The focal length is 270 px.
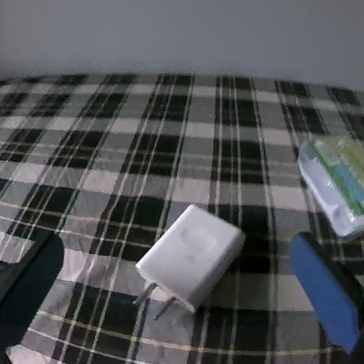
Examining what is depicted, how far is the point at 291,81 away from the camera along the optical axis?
1.007ft

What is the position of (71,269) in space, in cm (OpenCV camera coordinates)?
(-6.9, 5.6, 15.8)

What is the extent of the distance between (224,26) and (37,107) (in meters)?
0.24

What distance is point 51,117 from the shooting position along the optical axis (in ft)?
0.90

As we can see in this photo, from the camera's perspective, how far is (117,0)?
0.26 metres

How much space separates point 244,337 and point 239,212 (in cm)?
8.5

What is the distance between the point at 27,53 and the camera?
0.32m

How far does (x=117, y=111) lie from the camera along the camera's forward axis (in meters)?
0.27

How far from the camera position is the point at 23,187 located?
0.671 feet

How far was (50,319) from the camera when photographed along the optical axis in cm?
13.3

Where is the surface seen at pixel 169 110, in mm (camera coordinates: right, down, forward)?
(-13, -73, 273)

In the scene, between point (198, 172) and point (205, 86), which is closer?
point (198, 172)

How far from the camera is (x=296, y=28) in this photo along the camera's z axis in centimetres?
25.4

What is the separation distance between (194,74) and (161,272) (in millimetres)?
260

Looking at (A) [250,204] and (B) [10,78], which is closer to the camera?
(A) [250,204]

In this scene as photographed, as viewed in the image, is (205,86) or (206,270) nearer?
(206,270)

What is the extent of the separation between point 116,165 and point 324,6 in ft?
0.91

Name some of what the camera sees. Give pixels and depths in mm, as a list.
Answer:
- white charger [191, 260]: 138 mm
- plaid cloth [94, 164]: 222 mm
